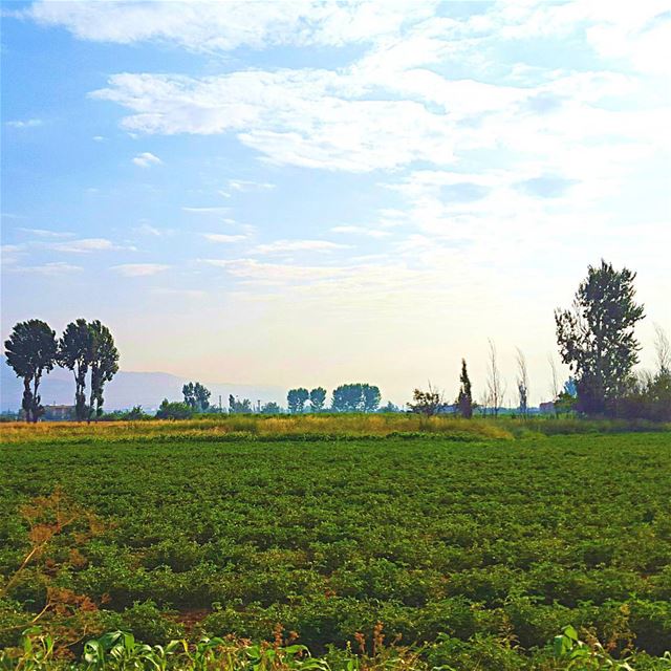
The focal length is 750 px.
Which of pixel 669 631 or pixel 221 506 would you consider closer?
pixel 669 631

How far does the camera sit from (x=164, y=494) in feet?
54.5

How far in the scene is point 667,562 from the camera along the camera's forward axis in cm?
1009

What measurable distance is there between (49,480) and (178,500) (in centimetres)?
585

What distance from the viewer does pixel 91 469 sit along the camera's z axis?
21.9 metres

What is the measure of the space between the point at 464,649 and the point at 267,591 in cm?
296

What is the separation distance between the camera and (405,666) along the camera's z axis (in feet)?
14.9

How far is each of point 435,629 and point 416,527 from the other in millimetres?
4842

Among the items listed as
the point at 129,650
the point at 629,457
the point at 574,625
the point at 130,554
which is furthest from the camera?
the point at 629,457

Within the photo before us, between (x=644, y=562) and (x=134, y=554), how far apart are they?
23.3 feet

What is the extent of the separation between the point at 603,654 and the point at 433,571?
4260 millimetres

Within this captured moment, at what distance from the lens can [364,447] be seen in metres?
30.3

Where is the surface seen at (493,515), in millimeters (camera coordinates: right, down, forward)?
(2781, 3169, 13203)

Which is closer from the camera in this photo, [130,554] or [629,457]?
[130,554]

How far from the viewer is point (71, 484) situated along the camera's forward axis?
18500mm

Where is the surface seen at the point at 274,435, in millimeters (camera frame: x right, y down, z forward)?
(-3031, 4949, 37031)

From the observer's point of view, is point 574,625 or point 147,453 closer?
point 574,625

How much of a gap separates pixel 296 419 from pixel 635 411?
29.3 m

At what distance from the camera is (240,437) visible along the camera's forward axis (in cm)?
3666

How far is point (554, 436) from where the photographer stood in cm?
4375

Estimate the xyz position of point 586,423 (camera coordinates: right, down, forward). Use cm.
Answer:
(1770, 617, 5281)

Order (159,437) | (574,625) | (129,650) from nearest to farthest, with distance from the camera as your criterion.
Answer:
1. (129,650)
2. (574,625)
3. (159,437)

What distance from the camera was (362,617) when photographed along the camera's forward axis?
7.66 m
